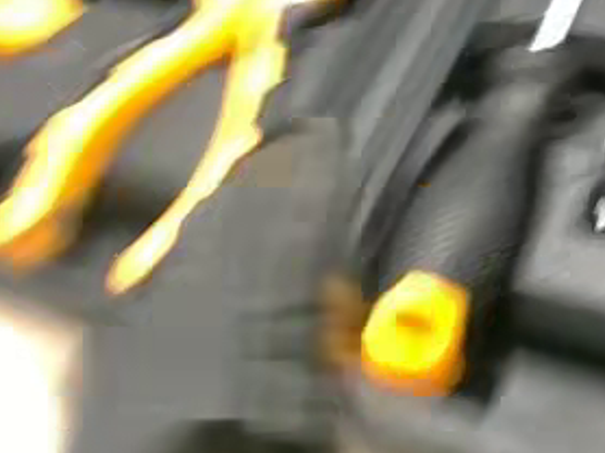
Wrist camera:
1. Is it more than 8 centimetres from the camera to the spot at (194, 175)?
Yes.
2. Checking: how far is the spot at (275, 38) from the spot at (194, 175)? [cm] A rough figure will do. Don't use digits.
Four centimetres.
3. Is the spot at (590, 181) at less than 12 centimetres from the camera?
No.
